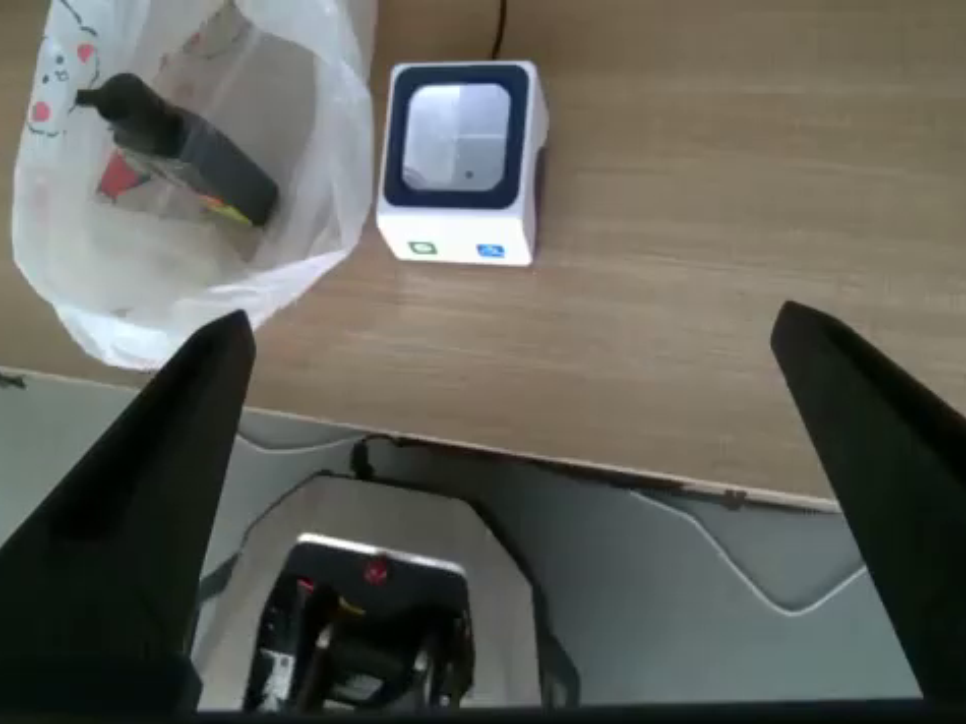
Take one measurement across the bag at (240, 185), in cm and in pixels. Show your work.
Real span ≈ 20.2 cm
Opposite edges: (15, 185), (371, 185)
Apparent span = 371 − 15 = 356 px
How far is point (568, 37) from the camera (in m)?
0.469
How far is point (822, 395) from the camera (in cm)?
10.6
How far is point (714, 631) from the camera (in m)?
1.012
